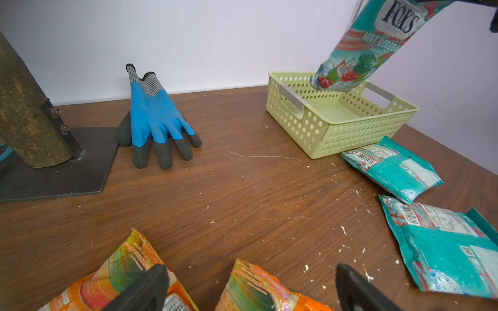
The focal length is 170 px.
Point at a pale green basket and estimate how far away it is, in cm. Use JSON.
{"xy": [322, 124], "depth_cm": 29.5}
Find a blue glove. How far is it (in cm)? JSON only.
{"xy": [154, 121], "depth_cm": 30.4}
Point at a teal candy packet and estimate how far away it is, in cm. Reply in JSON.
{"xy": [447, 241], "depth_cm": 24.0}
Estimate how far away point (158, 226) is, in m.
0.214
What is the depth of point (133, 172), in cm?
26.3
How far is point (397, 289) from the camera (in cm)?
20.8
